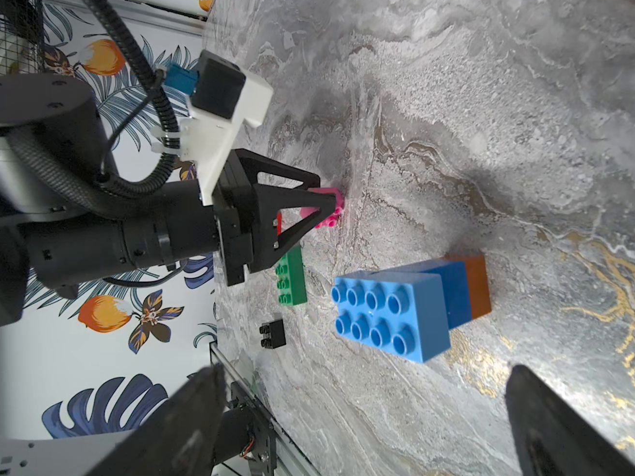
how much do we shift the wrist sideways to center the fingers on the blue block @ [391, 305]
Report lengths in inches.
=> 0.4in right
how much further does the gripper need to advance to be level with the blue block @ [391, 305]
Report lengths in inches.
=> 1.9in
